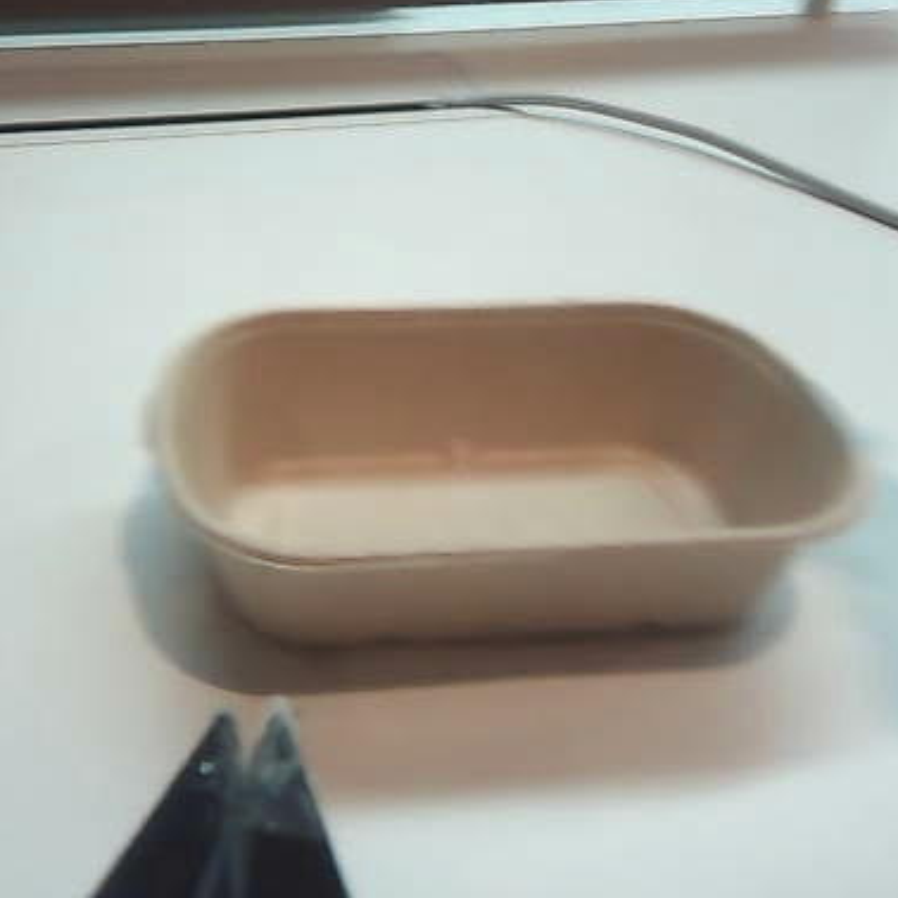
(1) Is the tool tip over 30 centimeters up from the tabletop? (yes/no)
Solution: no
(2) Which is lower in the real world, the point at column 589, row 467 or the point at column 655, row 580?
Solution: The point at column 589, row 467 is lower.
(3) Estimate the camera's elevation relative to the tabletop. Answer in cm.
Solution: It's 22.4 centimeters up.
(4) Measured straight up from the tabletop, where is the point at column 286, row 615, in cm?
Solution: It's 1.8 centimeters up.
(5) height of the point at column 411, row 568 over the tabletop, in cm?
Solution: Its height is 4.3 centimeters.
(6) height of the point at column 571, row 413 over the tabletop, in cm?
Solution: Its height is 1.7 centimeters.
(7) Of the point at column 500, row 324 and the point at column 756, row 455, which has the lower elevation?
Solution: It's the point at column 756, row 455.
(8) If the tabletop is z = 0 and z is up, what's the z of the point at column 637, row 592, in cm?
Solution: It's 2.4 centimeters up.
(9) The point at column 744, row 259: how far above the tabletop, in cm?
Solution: It's 0.0 centimeters up.
